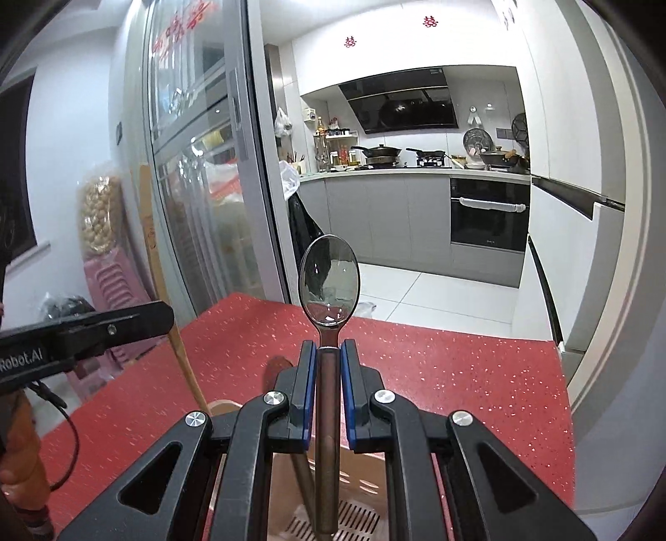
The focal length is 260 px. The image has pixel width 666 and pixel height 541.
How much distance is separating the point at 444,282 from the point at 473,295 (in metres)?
0.254

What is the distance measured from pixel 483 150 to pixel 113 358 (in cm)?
294.7

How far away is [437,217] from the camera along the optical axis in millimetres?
1636

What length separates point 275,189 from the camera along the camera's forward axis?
52.1 cm

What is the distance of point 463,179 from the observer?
1410 millimetres

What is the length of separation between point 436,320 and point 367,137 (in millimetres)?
1772

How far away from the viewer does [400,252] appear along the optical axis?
1.948 m

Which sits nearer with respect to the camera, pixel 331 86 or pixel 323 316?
pixel 323 316

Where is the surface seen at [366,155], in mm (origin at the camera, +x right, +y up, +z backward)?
(333, 1069, -1909)

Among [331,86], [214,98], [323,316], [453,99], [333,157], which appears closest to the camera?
[323,316]

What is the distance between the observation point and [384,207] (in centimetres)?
186.2

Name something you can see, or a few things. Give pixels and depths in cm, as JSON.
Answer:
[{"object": "spoon", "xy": [328, 283], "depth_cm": 13.2}]

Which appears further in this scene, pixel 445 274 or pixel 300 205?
pixel 445 274

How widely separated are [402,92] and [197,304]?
2.208m

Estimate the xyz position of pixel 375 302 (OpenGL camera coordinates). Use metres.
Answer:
(0.313, -0.115, -1.616)

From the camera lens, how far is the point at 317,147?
2.187 metres

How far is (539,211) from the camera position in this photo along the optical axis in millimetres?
683

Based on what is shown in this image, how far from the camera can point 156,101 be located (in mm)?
656
